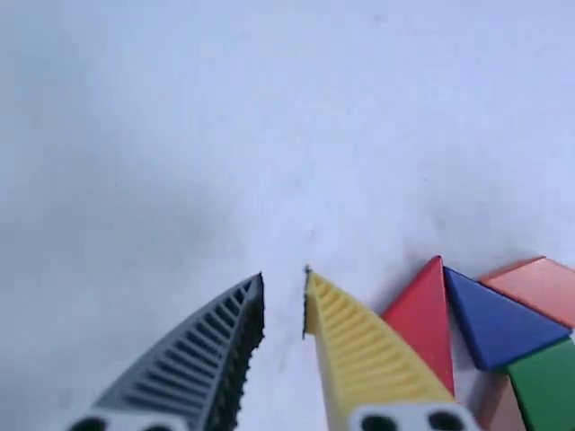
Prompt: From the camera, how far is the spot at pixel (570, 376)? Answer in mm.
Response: 171

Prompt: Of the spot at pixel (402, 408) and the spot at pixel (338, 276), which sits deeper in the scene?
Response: spot at pixel (338, 276)

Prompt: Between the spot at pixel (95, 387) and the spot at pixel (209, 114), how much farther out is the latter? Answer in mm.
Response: 32

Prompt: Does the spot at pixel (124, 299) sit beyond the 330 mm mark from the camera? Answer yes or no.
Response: no

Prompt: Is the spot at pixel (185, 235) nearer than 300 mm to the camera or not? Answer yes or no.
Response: yes

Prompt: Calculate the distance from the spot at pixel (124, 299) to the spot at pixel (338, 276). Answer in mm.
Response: 92

